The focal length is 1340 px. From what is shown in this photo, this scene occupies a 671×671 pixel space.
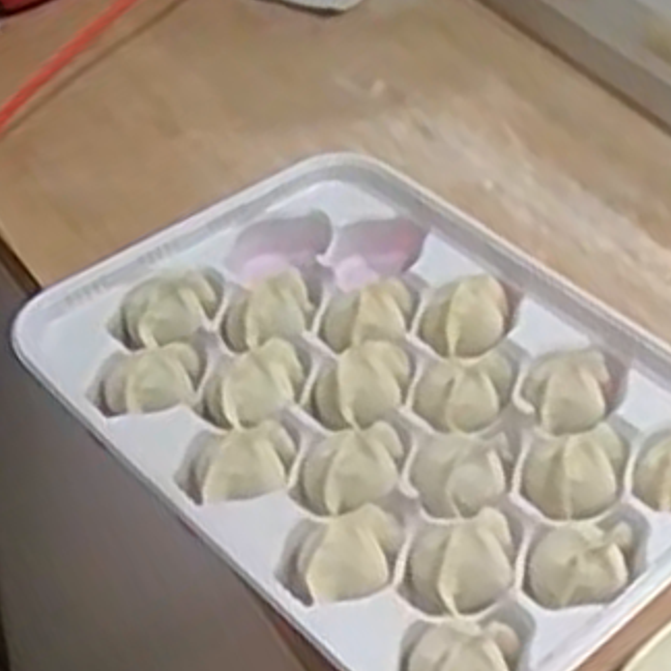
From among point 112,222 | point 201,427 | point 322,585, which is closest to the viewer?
point 322,585

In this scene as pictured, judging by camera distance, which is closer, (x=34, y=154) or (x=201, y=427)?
(x=201, y=427)

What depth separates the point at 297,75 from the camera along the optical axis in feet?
2.706

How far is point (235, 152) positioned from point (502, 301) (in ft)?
0.658

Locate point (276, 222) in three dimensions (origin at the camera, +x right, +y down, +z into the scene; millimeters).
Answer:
(-30, -57, 677)

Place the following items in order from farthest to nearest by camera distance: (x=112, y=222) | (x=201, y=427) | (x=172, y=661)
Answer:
(x=172, y=661), (x=112, y=222), (x=201, y=427)

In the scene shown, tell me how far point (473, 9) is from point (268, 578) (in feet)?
1.686

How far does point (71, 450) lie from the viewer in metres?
1.220

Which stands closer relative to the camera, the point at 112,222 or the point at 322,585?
the point at 322,585

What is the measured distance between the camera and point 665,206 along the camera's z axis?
0.729 meters

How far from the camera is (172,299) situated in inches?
24.28

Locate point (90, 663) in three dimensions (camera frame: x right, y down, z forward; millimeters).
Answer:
(-234, 312, 1306)

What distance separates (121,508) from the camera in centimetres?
125.0

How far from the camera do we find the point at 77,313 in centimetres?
61.9

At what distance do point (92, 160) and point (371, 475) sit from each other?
0.293 m

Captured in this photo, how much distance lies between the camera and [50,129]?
766 mm

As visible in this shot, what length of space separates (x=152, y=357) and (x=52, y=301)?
0.192 ft

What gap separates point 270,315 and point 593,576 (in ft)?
0.627

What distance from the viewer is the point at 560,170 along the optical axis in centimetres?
75.6

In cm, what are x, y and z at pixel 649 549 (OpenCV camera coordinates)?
(12.1, 8.2, 52.6)

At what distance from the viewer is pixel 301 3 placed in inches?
34.75

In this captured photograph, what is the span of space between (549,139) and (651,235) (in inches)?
3.80

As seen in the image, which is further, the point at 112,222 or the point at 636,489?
the point at 112,222
